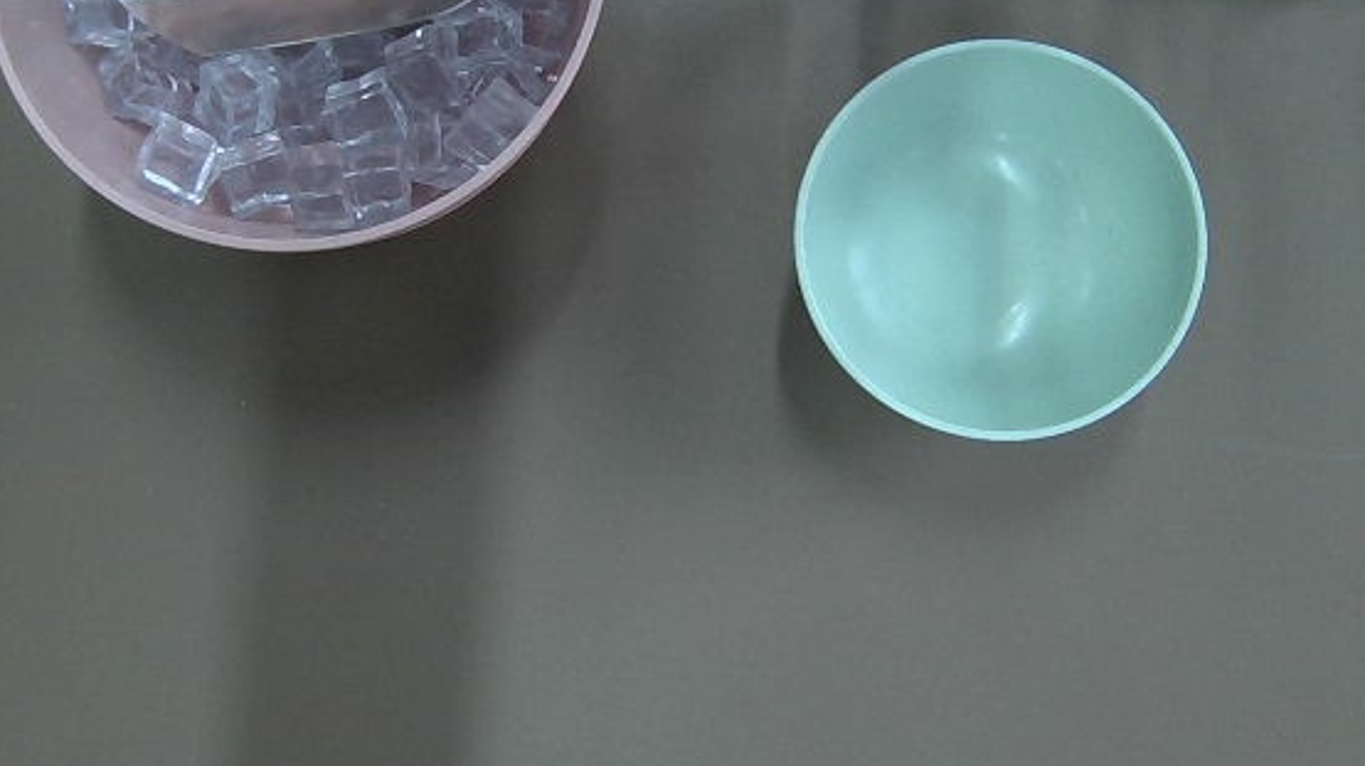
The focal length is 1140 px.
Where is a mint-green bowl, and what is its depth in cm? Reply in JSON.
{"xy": [1001, 217], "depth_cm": 42.9}
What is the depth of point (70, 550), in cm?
43.8
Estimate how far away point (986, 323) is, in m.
0.426
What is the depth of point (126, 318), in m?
0.445
